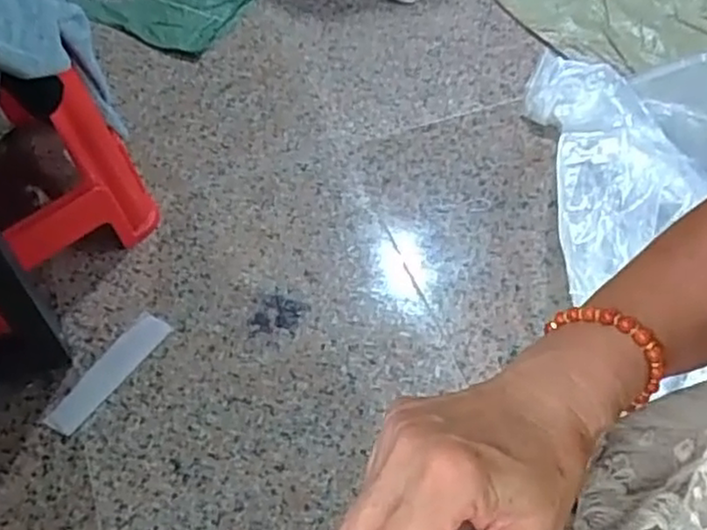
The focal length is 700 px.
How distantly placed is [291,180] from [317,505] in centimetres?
63.9

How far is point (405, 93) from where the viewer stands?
1.54 meters

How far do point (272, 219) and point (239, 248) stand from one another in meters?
0.09

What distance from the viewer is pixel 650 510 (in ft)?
1.11

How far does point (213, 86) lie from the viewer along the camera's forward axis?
152.4 centimetres

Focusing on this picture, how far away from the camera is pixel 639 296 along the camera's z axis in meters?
0.35

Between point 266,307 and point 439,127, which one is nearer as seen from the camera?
point 266,307

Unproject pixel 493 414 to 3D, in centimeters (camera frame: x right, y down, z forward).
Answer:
(5.9, 6.3, 29.6)

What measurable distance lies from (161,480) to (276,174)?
0.63 m

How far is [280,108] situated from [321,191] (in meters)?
0.25

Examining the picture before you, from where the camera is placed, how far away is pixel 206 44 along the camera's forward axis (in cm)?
159.8

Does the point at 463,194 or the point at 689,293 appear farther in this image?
the point at 463,194

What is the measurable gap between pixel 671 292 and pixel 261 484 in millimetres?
830

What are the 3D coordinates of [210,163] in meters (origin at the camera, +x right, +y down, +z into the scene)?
(-0.290, -0.207, 1.410)

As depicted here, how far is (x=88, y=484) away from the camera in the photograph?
3.431ft

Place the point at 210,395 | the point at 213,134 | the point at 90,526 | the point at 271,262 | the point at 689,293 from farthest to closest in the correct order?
the point at 213,134 > the point at 271,262 > the point at 210,395 > the point at 90,526 > the point at 689,293

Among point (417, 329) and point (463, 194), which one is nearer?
point (417, 329)

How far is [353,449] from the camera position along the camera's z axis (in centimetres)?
109.4

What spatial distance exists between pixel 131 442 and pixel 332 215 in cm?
55.0

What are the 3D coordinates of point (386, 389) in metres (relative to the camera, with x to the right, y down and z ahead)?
(0.054, 0.205, 1.152)

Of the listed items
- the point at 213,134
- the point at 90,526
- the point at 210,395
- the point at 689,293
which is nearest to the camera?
the point at 689,293

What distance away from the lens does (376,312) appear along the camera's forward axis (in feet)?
4.05

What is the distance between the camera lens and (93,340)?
1.18 meters
